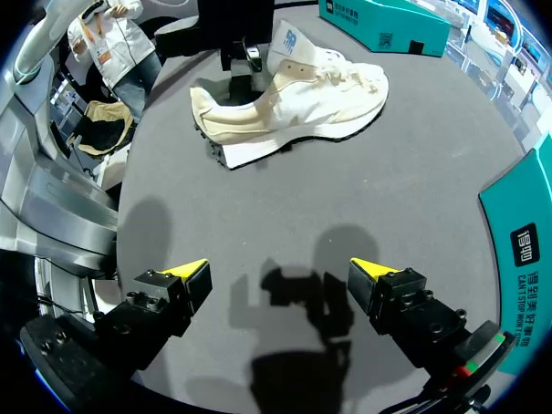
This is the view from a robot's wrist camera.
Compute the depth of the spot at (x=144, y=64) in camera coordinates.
~0.659 m
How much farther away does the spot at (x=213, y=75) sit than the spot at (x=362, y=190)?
~0.149 m
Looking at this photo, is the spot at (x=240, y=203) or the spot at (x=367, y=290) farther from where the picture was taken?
The spot at (x=240, y=203)
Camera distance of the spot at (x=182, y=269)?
~0.092 m
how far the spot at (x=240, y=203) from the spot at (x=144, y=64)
~1.114 m
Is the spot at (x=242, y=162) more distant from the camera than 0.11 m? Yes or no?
Yes
